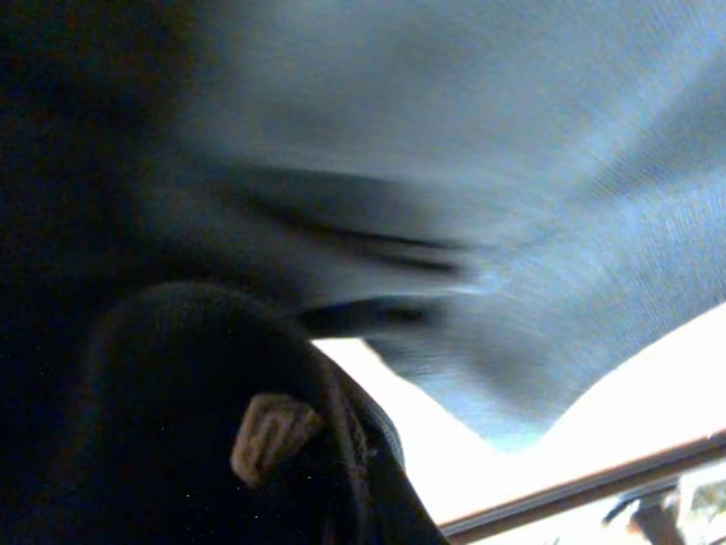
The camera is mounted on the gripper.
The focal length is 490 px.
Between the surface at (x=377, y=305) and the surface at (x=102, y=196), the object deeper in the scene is the surface at (x=377, y=305).
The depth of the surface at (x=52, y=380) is 10.5 centimeters.
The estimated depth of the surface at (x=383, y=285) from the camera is 12.6 centimeters.
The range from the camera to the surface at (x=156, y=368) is 10.6 centimeters.
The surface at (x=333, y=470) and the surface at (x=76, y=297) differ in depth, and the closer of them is the surface at (x=333, y=470).
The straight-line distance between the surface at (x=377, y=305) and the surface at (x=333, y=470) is 6.3 centimeters.
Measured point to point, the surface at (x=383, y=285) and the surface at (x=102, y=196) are 6.7 centimeters apart.
